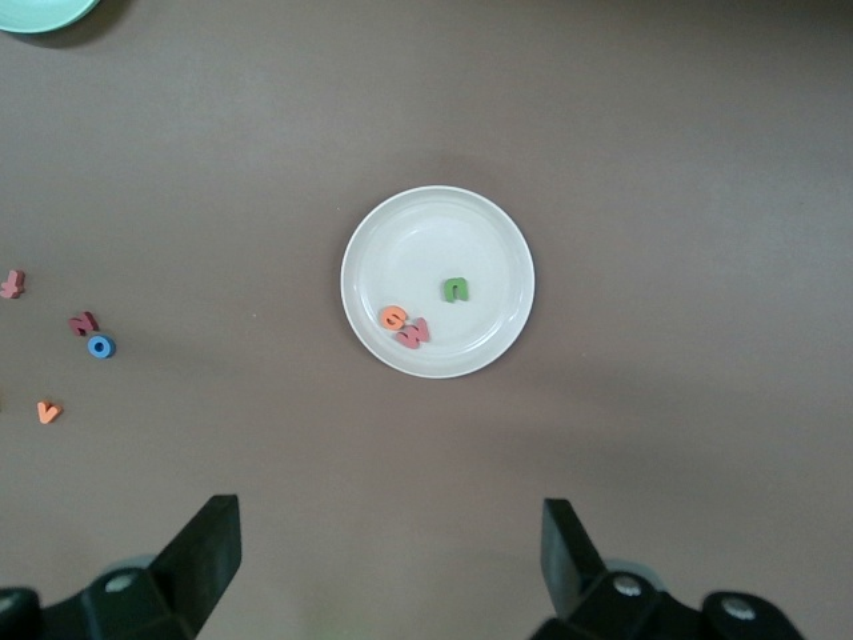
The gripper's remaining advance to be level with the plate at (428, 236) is 38.8 cm.
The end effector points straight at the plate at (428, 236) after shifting 1.3 cm right and 10.4 cm up.
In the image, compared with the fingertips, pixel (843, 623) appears lower.
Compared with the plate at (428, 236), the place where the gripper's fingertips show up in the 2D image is lower.
